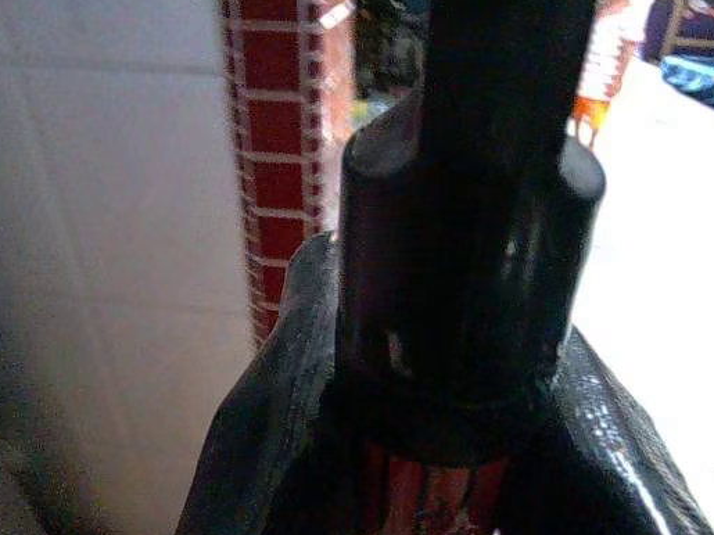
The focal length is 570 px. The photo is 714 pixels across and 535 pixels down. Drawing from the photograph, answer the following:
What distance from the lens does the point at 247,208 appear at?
1.603ft

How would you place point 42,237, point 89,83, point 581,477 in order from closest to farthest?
point 581,477, point 89,83, point 42,237

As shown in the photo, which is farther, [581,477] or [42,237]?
[42,237]

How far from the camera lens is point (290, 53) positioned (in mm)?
408

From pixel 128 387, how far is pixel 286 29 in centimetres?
45.3

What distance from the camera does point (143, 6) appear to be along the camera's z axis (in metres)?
0.415

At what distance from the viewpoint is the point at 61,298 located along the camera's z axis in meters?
0.598

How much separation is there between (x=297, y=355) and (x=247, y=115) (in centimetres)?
40.4

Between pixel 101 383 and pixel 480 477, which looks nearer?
pixel 480 477

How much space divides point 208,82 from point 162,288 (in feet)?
0.726

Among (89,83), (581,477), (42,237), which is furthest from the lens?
(42,237)

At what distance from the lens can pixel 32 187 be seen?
0.527 m

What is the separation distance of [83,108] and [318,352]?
0.484 metres

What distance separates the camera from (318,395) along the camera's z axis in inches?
2.44

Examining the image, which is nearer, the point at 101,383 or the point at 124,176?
the point at 124,176

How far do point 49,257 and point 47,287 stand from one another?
0.042 meters

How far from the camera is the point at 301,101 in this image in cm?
42.6

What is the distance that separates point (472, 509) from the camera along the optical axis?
66 mm

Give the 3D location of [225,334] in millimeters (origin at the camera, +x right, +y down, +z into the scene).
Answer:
(-134, 68, 577)

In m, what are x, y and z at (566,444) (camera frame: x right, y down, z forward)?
(0.022, 0.018, 0.058)

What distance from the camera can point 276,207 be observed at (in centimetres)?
47.9

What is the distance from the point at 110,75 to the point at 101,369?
346 millimetres

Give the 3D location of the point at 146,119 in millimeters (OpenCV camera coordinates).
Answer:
(-173, -122, 465)
